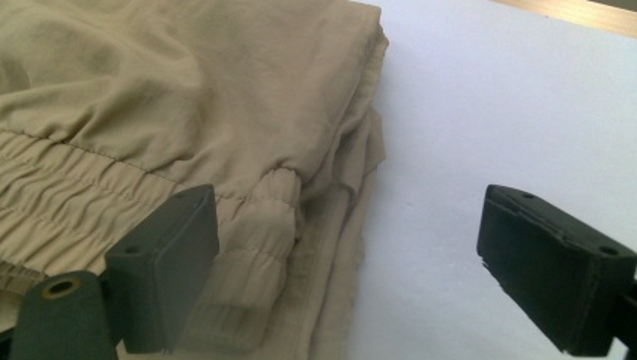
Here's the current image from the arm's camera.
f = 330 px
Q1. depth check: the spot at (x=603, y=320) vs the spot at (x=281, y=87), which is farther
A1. spot at (x=281, y=87)

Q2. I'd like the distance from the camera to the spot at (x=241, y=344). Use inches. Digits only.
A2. 4.5

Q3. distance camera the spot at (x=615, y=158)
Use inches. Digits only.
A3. 7.4

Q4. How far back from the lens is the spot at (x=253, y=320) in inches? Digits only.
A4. 4.5

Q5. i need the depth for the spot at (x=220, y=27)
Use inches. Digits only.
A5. 8.4

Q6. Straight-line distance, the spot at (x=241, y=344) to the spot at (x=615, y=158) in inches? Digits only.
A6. 8.8

